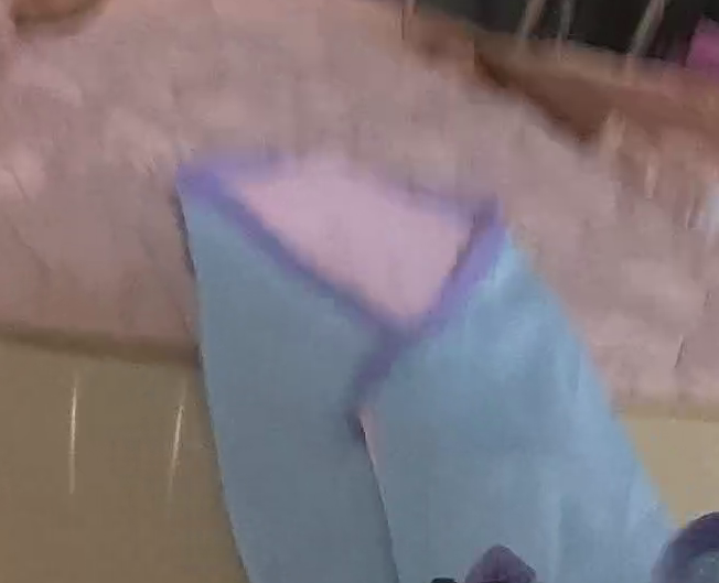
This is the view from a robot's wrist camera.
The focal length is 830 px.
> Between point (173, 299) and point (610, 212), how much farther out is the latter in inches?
9.8 inches.
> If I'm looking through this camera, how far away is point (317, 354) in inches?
11.3 inches.
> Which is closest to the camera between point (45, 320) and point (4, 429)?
Point (4, 429).
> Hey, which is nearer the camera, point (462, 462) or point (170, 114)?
Point (462, 462).
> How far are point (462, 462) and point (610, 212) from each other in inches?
13.6 inches.
